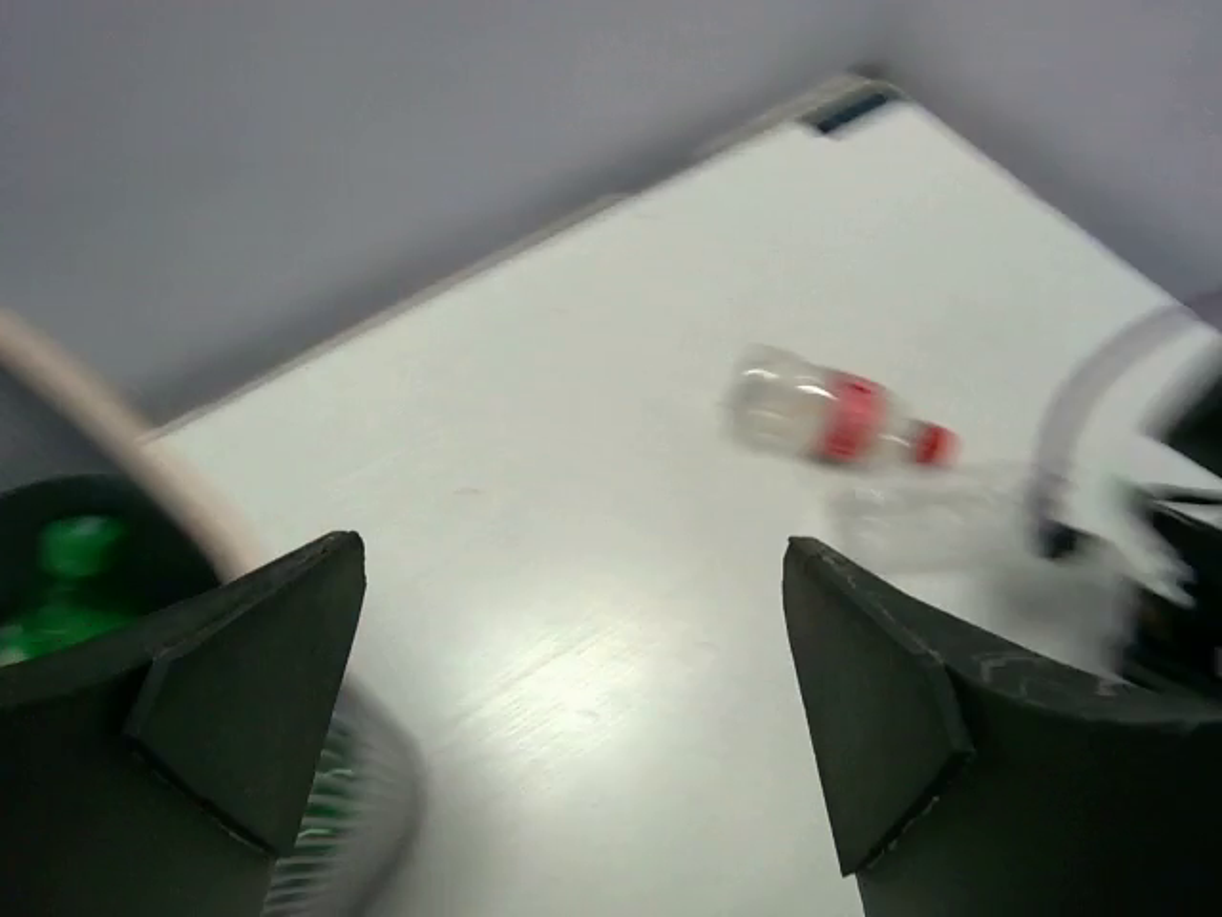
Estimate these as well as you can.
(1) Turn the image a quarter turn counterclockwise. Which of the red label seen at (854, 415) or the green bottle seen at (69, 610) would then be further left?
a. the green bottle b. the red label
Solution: b
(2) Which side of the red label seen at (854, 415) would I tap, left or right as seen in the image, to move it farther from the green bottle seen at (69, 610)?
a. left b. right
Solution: a
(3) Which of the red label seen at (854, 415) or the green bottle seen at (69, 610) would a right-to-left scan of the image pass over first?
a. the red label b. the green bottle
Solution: a
